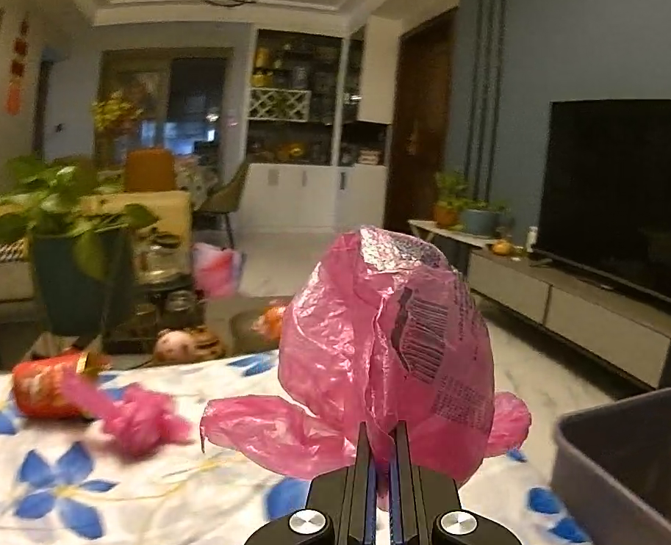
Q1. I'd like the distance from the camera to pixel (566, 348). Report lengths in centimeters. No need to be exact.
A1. That's 198 cm.

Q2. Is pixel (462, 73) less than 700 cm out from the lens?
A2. Yes

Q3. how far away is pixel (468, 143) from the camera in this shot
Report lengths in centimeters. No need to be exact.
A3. Estimated at 309 cm.

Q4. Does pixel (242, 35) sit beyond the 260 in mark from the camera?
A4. No

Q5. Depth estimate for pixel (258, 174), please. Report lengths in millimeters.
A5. 4820 mm from the camera.

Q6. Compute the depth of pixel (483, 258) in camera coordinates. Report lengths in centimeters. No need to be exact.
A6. 225 cm or so.

